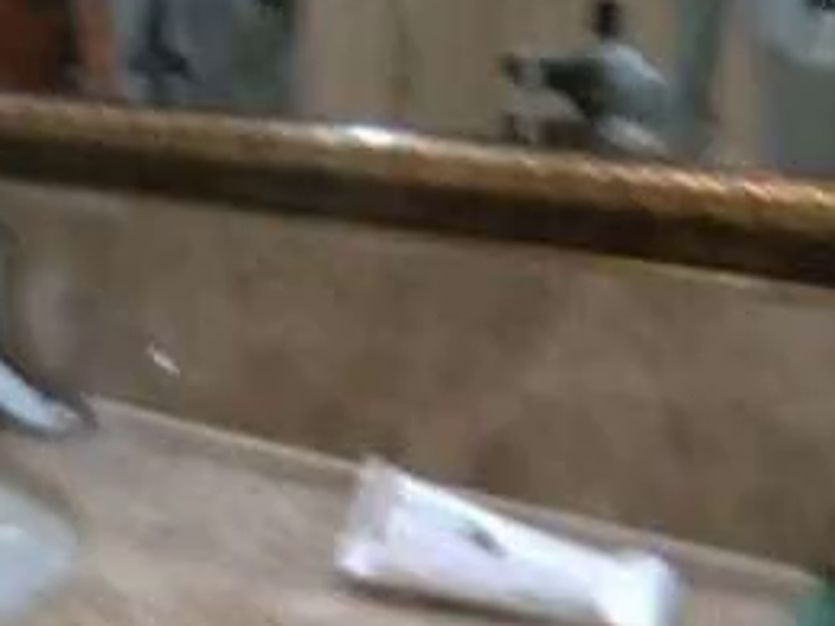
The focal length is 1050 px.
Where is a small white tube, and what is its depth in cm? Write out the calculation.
Pixel: (422, 540)
Endpoints: (351, 517), (676, 616)
Apparent size = sqrt((676 - 351)**2 + (616 - 517)**2) = 340 px
Physical size ~ 17.9 cm
Depth = focal length * physical size / apparent size = 1050 * 17.9 / 340 = 55.3 cm
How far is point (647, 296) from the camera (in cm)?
64.9
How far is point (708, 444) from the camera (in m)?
0.65
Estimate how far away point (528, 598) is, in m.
0.54
